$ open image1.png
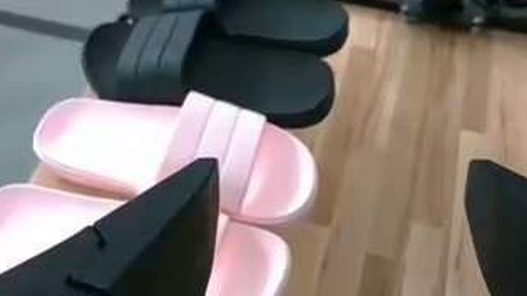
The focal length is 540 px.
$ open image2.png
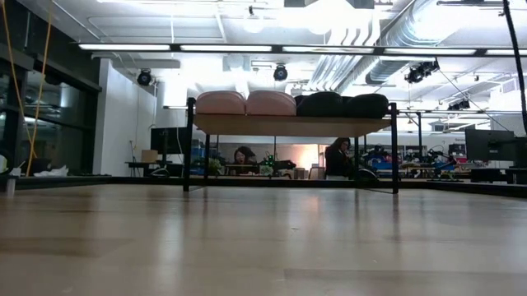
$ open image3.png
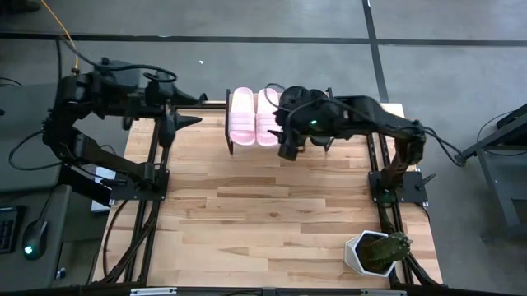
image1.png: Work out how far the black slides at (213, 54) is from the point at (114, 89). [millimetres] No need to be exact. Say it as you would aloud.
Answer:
One hundred millimetres.
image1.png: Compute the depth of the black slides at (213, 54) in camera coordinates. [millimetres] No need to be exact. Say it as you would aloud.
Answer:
Five hundred forty-three millimetres.
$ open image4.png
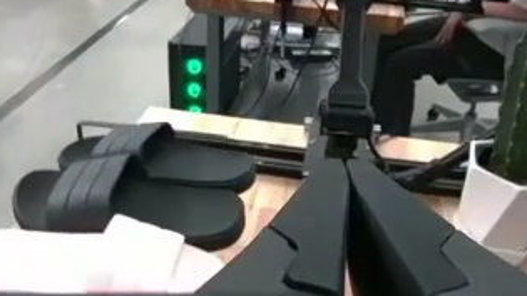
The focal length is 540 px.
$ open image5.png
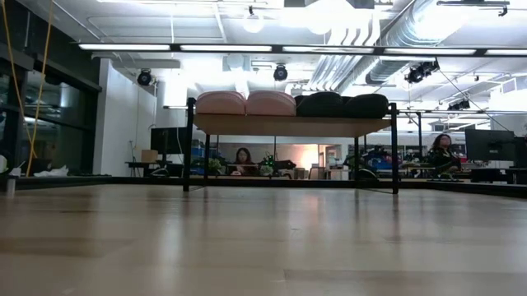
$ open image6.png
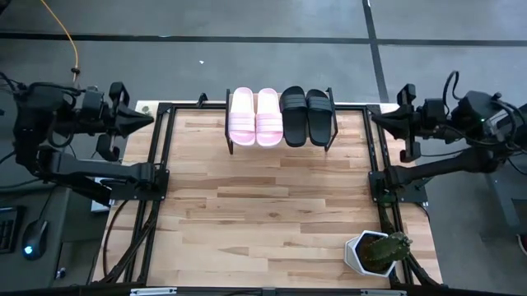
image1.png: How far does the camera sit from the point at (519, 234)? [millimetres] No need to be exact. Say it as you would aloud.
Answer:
Eighty-four millimetres.
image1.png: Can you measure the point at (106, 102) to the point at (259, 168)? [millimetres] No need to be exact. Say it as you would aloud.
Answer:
One hundred fifty-nine millimetres.
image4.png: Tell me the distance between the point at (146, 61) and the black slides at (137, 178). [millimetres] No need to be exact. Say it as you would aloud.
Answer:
Two thousand nine hundred sixty-seven millimetres.
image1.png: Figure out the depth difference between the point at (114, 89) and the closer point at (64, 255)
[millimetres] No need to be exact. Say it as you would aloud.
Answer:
Four hundred fifty-four millimetres.
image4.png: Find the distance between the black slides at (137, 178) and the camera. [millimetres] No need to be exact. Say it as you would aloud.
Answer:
Six hundred forty-eight millimetres.
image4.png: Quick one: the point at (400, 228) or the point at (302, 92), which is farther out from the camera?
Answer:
The point at (302, 92).
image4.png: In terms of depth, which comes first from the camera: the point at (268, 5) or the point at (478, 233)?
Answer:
The point at (478, 233).
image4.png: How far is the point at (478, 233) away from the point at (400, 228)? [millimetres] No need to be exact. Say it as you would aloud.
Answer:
Eight hundred eight millimetres.
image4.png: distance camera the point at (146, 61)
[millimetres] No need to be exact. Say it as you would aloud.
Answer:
Three thousand four hundred ninety-two millimetres.
